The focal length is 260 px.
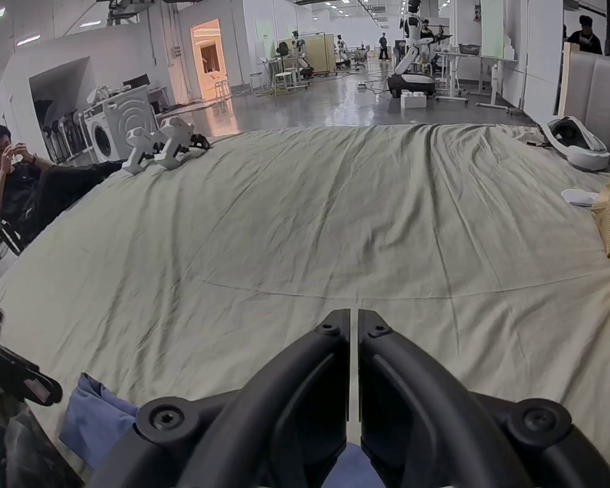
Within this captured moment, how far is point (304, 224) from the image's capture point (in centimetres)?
47.2

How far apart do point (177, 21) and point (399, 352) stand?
27.886 ft

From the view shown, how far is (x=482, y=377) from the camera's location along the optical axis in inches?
8.50

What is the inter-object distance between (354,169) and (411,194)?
176 mm

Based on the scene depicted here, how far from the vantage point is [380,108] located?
302.9cm

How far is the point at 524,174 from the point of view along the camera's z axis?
460 millimetres

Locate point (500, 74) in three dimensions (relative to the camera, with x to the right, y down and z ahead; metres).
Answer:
(2.788, -2.434, 2.527)

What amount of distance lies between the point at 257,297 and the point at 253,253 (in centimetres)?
9.6

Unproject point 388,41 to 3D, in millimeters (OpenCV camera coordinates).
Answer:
(1820, -4812, 4766)

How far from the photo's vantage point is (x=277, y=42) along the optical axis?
556.8 cm

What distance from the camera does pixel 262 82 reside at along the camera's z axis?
571.0 centimetres

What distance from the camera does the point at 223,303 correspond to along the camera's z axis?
14.33 inches

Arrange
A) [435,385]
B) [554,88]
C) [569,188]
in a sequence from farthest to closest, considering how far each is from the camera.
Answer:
[554,88]
[569,188]
[435,385]

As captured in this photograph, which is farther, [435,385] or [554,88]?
[554,88]

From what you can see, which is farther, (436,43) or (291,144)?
(436,43)

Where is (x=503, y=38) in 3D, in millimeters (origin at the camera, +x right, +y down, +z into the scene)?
(2406, -2544, 1898)

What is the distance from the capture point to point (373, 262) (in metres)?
0.375

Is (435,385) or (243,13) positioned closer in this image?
(435,385)

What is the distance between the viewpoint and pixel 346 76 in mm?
5240

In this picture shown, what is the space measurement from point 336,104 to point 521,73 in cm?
268.5

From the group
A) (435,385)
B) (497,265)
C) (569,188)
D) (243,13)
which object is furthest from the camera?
(243,13)

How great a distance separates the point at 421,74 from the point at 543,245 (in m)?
3.767

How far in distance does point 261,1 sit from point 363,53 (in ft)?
10.578
